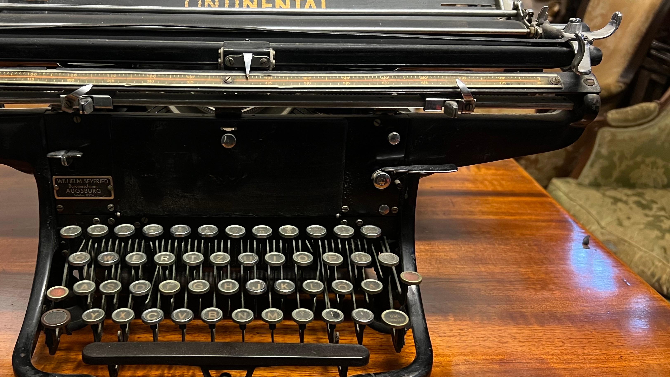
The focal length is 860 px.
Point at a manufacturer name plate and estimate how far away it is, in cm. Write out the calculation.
Position in the image: (83, 187)
Endpoints: (52, 186), (112, 187)
Size in the image = sqrt((112 - 52)**2 + (187 - 186)**2) = 60 px
Real size ~ 4.1 cm
Depth = focal length * real size / size in the image = 860 * 4.1 / 60 = 58.8 cm
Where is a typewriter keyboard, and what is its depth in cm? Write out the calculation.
Position in the image: (227, 294)
Endpoints: (47, 294), (420, 280)
Size in the image = sqrt((420 - 47)**2 + (294 - 280)**2) = 373 px
Real size ~ 25.1 cm
Depth = focal length * real size / size in the image = 860 * 25.1 / 373 = 57.9 cm
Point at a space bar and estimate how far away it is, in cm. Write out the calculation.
Position in the image: (223, 354)
Endpoints: (84, 354), (368, 354)
Size in the image = 368 - 84 = 284 px
Real size ~ 17.2 cm
Depth = focal length * real size / size in the image = 860 * 17.2 / 284 = 52.1 cm
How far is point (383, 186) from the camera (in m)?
0.581
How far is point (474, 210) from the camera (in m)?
0.751
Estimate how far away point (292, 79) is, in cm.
53.9
